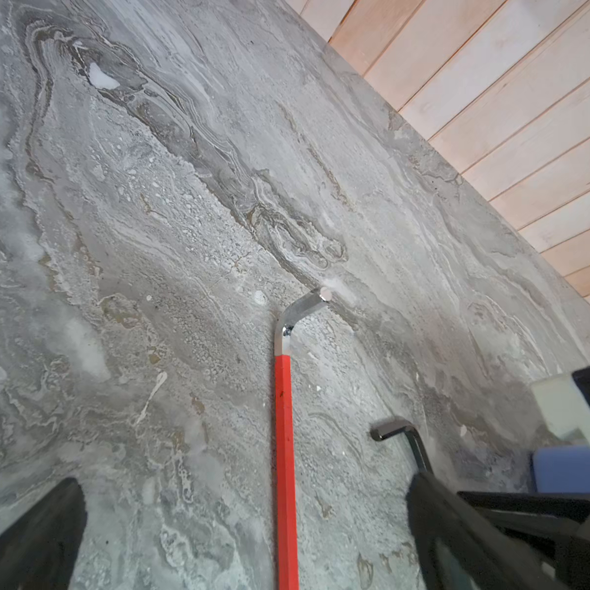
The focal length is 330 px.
(1) Determine how far the end effector tips are from the red handle.
Solution: That's about 10.5 centimeters.
